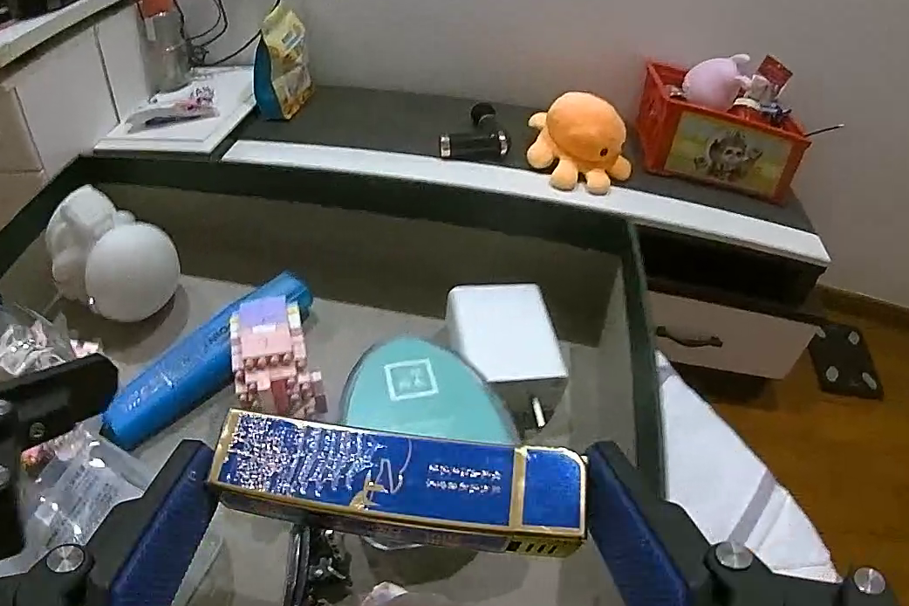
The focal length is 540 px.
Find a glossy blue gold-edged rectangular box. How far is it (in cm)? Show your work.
Position in the image: (402, 487)
Opposite edges: (393, 539), (405, 434)
Size in pixels = sqrt((405 - 393)**2 + (539 - 434)**2) = 106 px
Physical size ~ 2.2 cm
Distance from the camera = focal length * physical size / size in pixels = 540 * 2.2 / 106 = 11.2 cm
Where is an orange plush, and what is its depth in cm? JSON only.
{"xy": [581, 128], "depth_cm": 83.6}
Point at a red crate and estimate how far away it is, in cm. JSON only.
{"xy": [721, 148], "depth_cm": 85.4}
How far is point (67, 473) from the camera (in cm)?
14.7
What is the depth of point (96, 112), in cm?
94.9
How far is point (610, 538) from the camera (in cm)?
9.1
